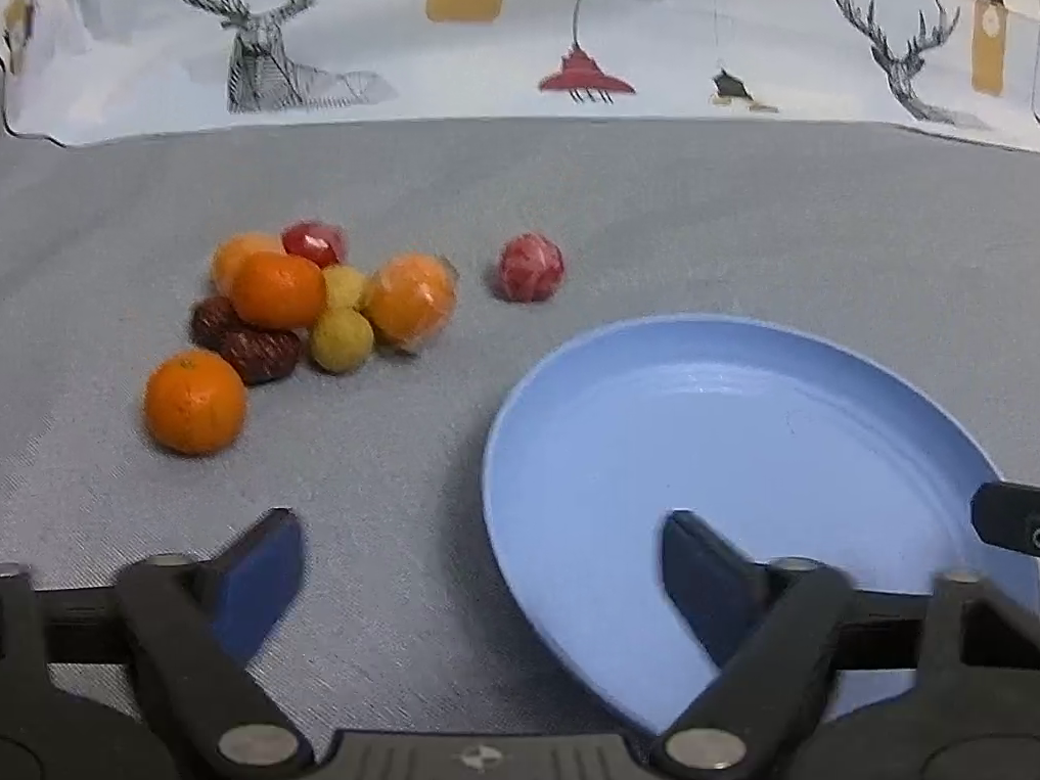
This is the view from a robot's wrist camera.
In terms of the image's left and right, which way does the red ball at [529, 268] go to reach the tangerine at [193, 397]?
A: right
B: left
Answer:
B
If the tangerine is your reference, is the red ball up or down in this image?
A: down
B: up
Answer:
B
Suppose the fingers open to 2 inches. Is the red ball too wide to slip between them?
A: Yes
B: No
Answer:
B
